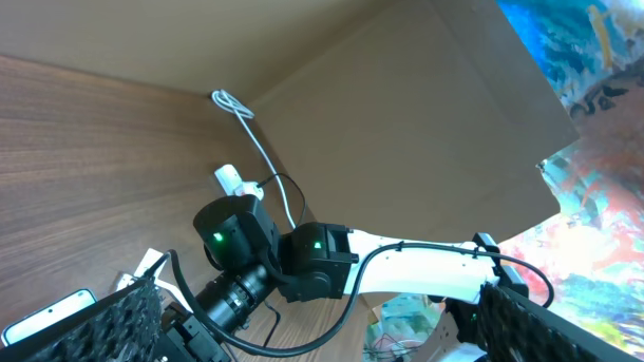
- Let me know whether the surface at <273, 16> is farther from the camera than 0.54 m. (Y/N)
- Y
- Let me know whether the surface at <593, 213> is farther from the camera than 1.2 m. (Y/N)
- Y
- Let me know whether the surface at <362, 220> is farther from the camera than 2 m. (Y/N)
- N
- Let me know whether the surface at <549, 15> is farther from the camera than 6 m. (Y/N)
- N
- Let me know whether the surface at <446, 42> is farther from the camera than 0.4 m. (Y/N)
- Y
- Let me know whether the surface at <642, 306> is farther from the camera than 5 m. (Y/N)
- N
